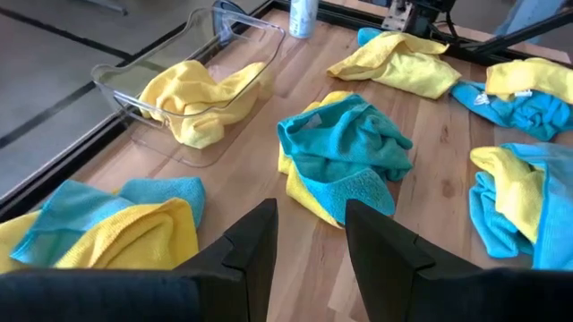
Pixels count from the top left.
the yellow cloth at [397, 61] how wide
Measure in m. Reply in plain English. The width across the yellow cloth at [397, 61] works out to 0.106 m.
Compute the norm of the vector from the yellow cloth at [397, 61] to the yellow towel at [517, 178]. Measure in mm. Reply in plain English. The actual distance between the yellow cloth at [397, 61] and the yellow towel at [517, 178] is close to 308 mm.
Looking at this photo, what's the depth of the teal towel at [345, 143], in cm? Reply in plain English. The range from the camera to the teal towel at [345, 143] is 37.5 cm.
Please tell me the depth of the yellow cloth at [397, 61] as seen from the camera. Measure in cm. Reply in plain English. Relative to the camera, the yellow cloth at [397, 61] sits at a depth of 56.1 cm.
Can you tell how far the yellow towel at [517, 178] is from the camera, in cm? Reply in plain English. The camera is separated from the yellow towel at [517, 178] by 35.6 cm.
